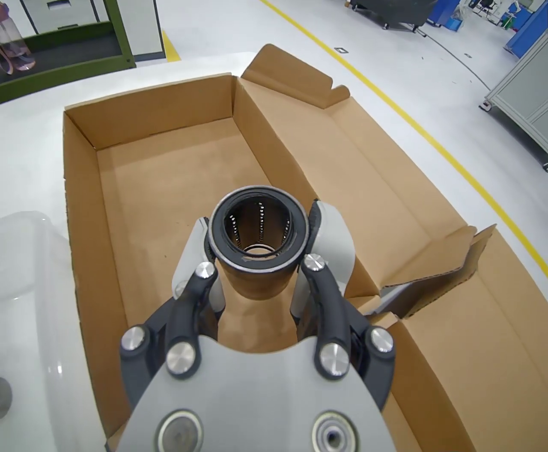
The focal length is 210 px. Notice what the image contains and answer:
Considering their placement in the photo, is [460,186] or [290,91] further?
[460,186]

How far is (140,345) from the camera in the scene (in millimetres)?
65

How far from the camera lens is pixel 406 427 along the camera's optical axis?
0.581 feet

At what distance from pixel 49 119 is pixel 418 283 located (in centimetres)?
52.7

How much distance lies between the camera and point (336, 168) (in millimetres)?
252

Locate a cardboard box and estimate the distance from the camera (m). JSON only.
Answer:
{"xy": [171, 170], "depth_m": 0.270}

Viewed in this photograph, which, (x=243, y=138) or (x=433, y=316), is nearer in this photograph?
(x=433, y=316)

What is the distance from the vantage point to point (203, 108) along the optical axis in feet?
0.962

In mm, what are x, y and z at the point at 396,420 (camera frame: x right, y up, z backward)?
(127, -197, -179)

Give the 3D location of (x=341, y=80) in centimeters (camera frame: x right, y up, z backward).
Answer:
(60.2, 111.2, -159.2)

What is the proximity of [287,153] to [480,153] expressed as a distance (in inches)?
85.30

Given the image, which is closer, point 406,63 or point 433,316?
point 433,316

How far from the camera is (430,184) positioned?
0.321 m

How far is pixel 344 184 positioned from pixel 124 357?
237 mm

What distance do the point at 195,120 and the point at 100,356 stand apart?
296 millimetres

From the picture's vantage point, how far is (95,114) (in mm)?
235

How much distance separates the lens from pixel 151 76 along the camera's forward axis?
1.168 feet

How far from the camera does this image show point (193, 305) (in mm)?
73
